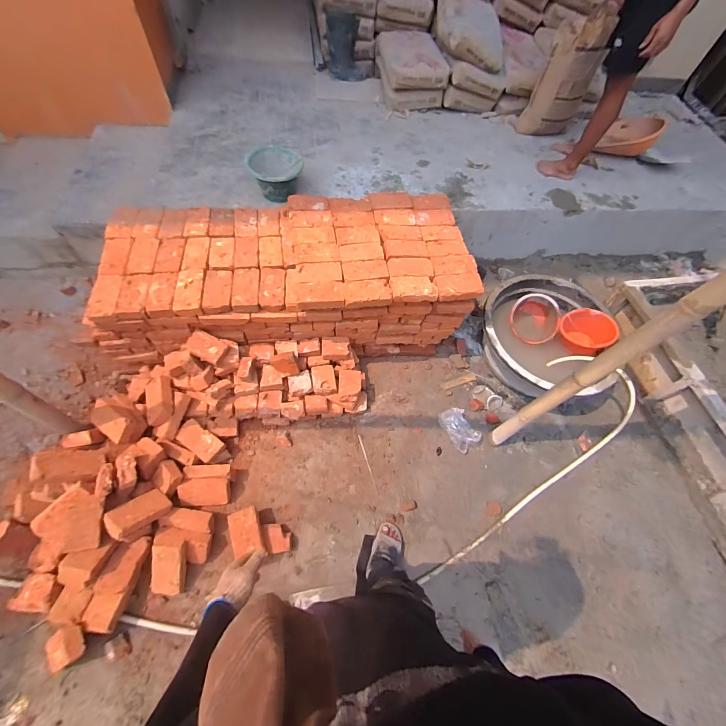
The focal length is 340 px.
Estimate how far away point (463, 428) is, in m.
1.638
